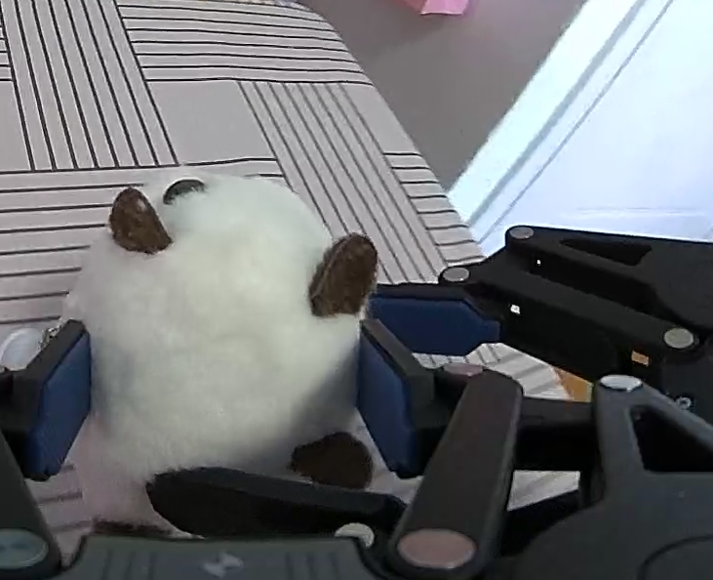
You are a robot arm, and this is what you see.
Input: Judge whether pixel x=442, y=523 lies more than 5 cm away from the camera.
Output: yes
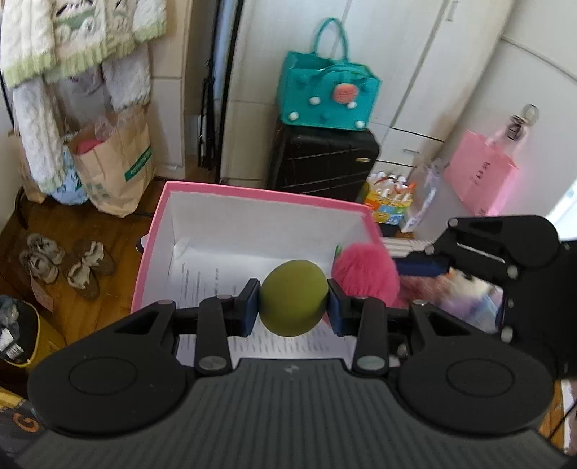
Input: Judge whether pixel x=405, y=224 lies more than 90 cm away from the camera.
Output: yes
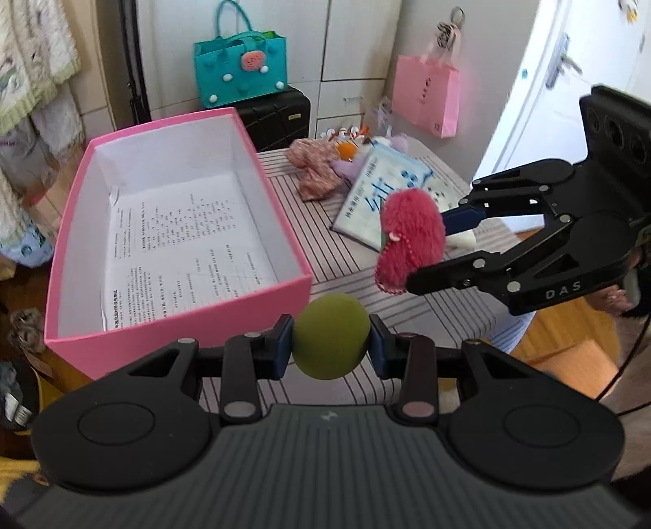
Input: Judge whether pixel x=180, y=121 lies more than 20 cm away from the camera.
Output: yes
